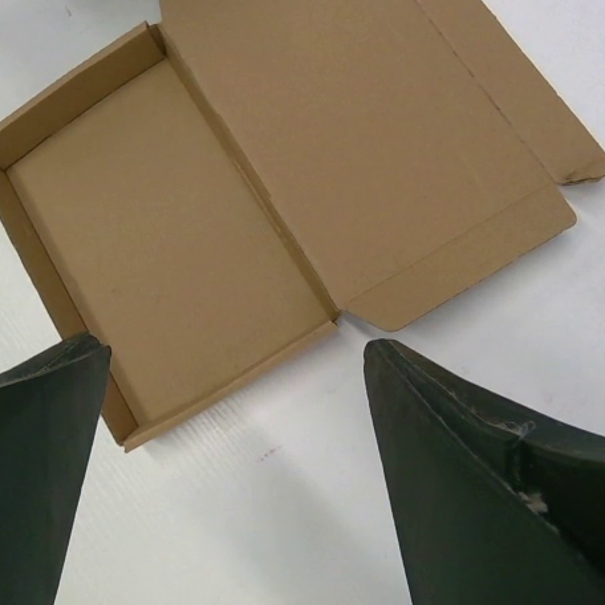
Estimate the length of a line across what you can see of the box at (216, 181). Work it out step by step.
Real size ≈ 30.0 cm
Opposite edges: (32, 279), (503, 31)
Size in pixels = √((503 - 32)² + (279 - 31)²) = 532 px
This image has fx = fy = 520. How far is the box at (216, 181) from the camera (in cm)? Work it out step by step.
Depth = focal length × real size / size in pixels = 520 × 30.0 / 532 = 29.3 cm
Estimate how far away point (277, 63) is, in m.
0.285
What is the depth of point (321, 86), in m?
0.281
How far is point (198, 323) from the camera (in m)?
0.304
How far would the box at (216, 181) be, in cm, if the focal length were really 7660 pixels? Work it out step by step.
Depth = focal length × real size / size in pixels = 7660 × 30.0 / 532 = 432.0 cm
